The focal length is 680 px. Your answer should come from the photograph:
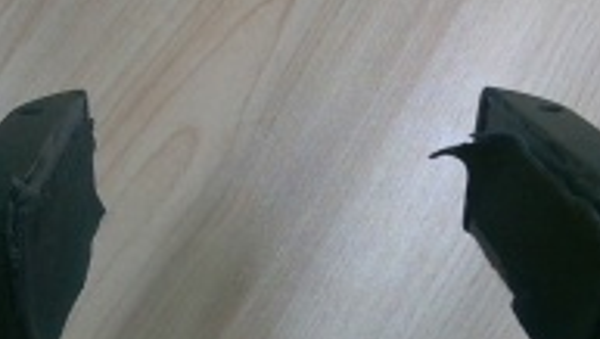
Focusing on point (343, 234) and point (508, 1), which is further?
point (508, 1)

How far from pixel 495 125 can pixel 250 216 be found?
0.267ft

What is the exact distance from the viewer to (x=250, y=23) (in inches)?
7.01

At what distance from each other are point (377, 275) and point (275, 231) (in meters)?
0.028

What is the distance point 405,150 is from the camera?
0.596 feet

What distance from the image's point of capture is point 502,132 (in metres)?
0.099

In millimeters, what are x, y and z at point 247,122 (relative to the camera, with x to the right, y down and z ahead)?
(-14, -12, 174)

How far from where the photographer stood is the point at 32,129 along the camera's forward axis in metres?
0.088

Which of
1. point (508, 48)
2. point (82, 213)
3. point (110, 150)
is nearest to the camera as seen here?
point (82, 213)

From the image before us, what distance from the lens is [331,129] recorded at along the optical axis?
17.8 centimetres

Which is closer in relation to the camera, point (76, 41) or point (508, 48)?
point (76, 41)

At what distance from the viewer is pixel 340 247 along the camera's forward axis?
0.174m

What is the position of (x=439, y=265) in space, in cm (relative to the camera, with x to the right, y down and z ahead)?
(3.5, 2.5, 17.8)

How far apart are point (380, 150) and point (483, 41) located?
0.144 ft

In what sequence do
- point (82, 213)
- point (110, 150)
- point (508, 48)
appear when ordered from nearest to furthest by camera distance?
point (82, 213)
point (110, 150)
point (508, 48)

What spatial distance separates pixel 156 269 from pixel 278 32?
0.069m

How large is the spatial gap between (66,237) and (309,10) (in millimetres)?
111

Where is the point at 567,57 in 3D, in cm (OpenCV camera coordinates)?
(7.4, -3.2, 19.6)

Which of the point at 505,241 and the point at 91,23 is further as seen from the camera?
the point at 91,23

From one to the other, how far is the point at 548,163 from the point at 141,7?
0.119m

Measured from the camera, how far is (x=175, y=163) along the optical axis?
168mm

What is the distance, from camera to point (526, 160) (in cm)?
9.1

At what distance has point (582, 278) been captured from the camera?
3.13 inches
